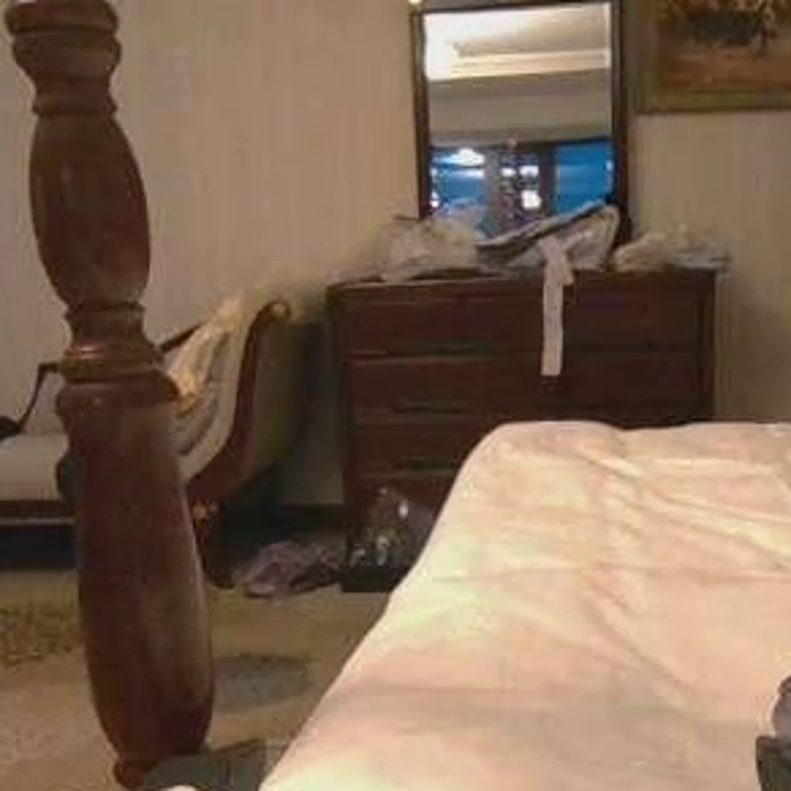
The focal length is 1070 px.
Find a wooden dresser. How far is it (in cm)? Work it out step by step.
Position in the image: (436, 357)
Endpoints: (339, 407), (711, 378)
Size in the image = √((711 - 339)² + (407 - 378)²) = 373 px
True size ≈ 115.8 cm
Distance = focal length · true size / size in the image = 1070 · 115.8 / 373 = 332.2 cm
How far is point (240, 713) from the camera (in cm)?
231.3
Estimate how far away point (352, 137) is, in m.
3.72
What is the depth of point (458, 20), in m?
3.54
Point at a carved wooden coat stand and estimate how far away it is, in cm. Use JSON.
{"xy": [139, 583], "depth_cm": 80.9}
